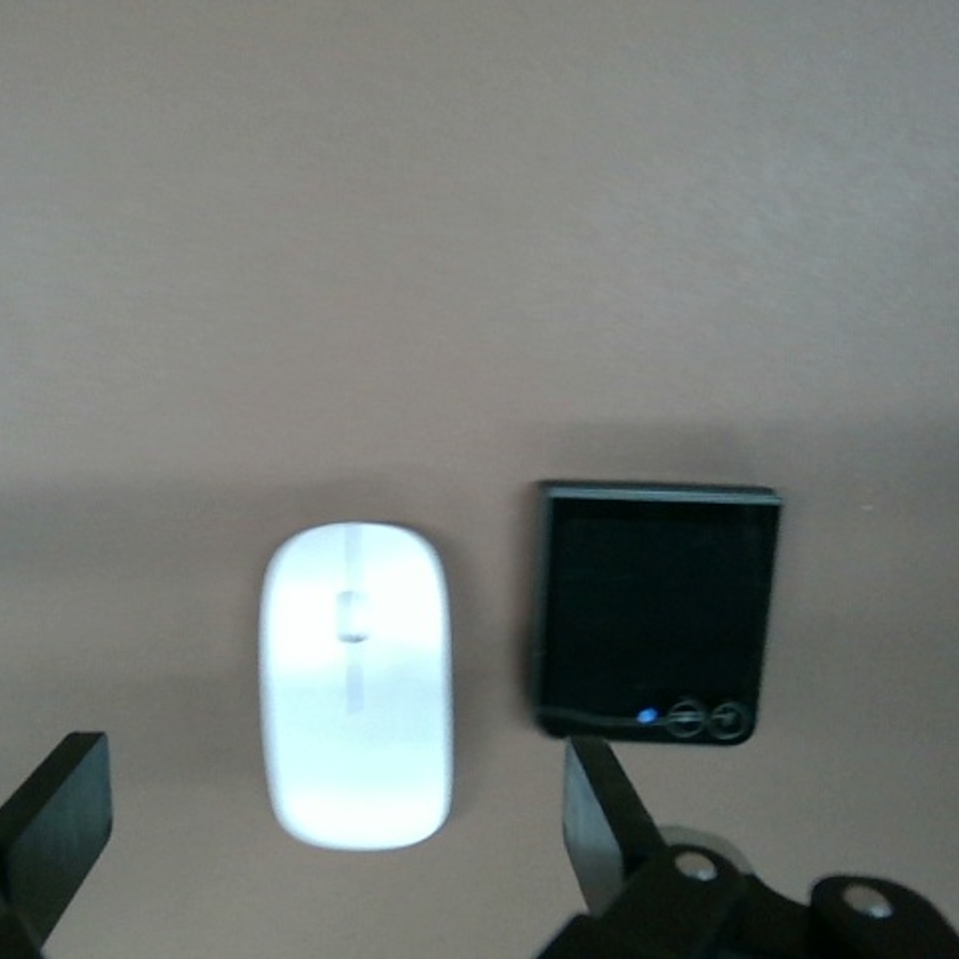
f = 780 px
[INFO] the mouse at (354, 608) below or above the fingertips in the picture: above
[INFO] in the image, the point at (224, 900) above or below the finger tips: below
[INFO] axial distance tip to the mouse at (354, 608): 7cm
